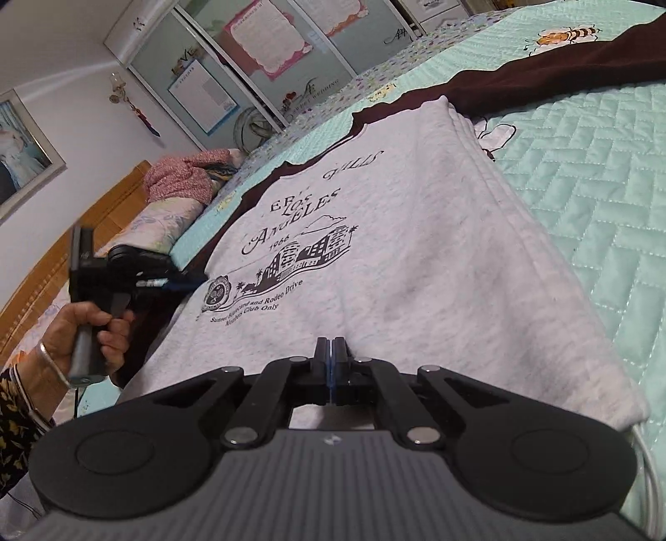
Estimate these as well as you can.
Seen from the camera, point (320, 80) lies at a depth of 200.6 cm.
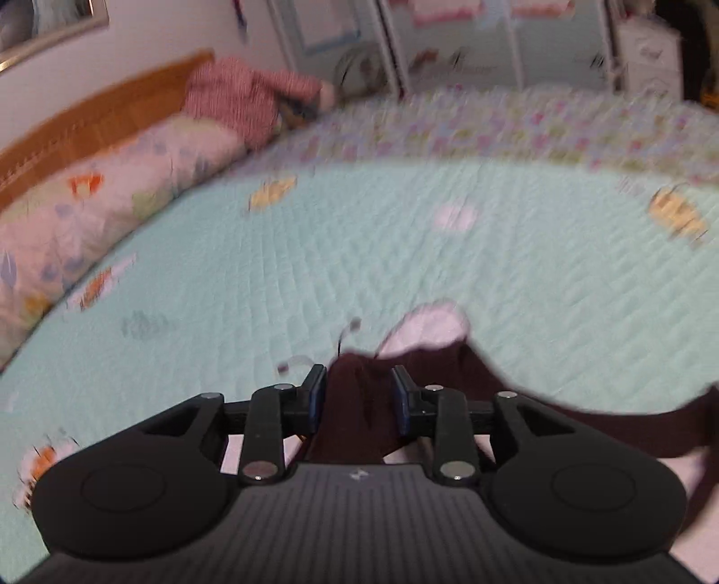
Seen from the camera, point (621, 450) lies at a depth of 5.0 cm.
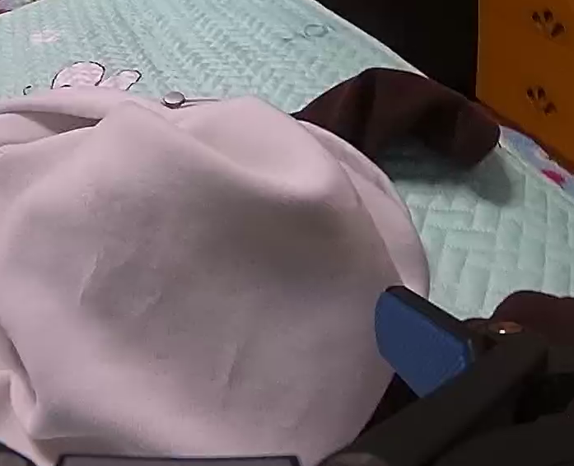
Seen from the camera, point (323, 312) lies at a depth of 18.2 cm.
